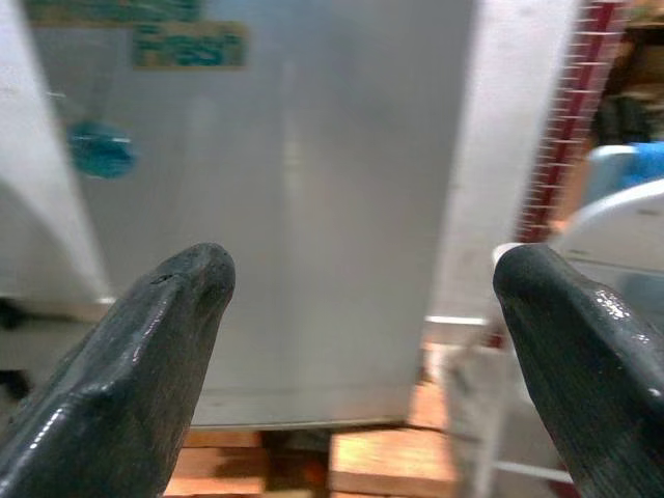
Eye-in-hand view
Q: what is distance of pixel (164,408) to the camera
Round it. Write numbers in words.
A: three inches
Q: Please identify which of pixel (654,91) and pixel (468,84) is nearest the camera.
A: pixel (468,84)
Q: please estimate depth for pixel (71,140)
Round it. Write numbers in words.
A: seventeen inches
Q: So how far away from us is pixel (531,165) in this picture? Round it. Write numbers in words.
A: thirty-six inches
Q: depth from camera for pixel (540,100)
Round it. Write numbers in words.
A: thirty-four inches
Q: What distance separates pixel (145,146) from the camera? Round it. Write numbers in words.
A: eighteen inches
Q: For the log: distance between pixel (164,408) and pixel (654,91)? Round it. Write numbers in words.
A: forty-three inches
